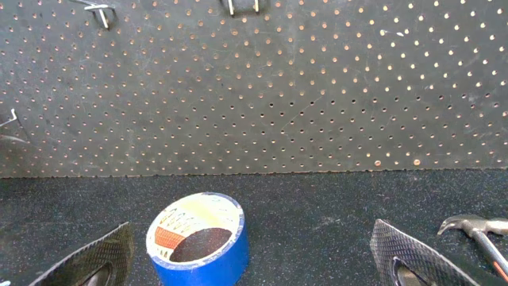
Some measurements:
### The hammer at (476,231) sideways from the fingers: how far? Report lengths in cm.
21.1 centimeters to the right.

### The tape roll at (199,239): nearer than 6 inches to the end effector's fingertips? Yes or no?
No.

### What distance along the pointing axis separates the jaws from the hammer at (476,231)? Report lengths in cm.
10.9 centimeters.

